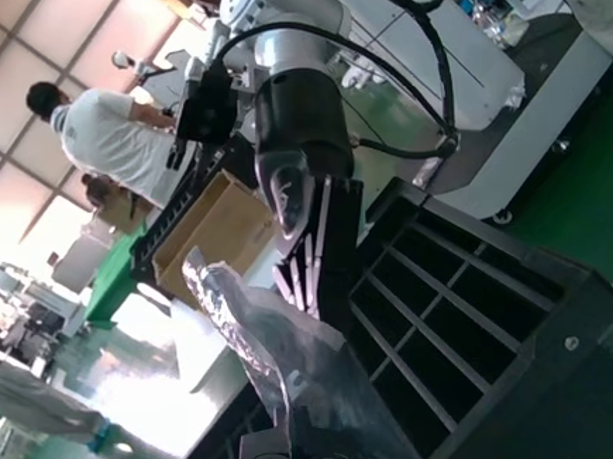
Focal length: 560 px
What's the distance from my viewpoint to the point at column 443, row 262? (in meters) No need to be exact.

0.6

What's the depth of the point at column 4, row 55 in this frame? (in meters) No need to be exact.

5.9

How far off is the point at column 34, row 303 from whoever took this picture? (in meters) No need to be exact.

5.9

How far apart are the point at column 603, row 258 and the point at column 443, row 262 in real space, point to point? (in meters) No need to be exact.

1.1

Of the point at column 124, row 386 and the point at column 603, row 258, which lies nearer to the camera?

point at column 603, row 258

